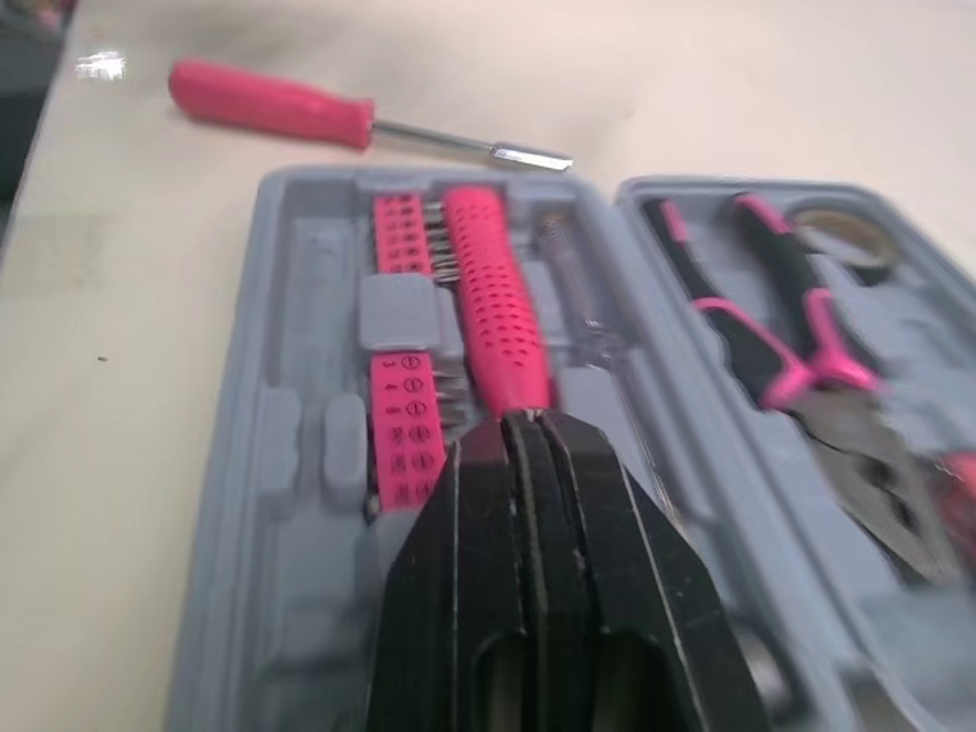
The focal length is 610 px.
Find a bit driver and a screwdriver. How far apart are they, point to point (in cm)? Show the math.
Bit driver: at (494, 313), depth ≈ 17.4 cm
Screwdriver: at (273, 109), depth ≈ 26.2 cm
Offset across the image ≈ 13.7 cm
Depth offset = 26.2 − 17.4 = 8.8 cm
Total distance = √(offset across the image² + depth offset²) = √(13.7² + 8.8²) = 16.3 cm
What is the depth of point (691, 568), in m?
0.064
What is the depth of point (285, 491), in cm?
13.6
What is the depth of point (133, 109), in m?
0.267
